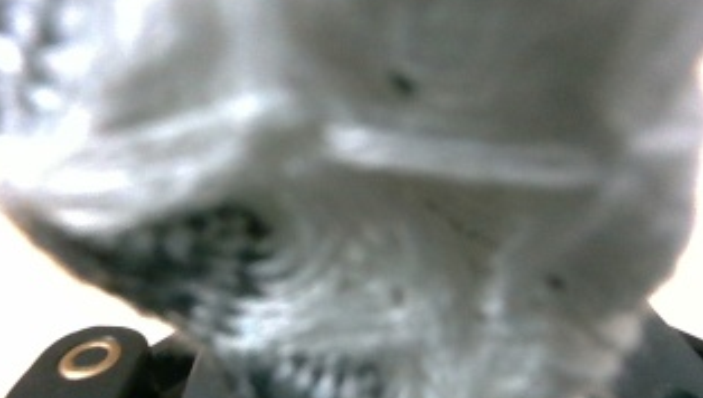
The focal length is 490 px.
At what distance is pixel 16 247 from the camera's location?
8.59 inches

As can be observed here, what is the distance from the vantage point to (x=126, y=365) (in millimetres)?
66

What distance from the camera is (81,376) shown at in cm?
6.4

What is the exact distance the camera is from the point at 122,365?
0.217 feet

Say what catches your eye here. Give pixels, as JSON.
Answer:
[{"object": "blurred cloth", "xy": [368, 155]}]

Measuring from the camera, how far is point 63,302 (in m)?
0.199

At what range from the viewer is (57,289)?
0.203 m
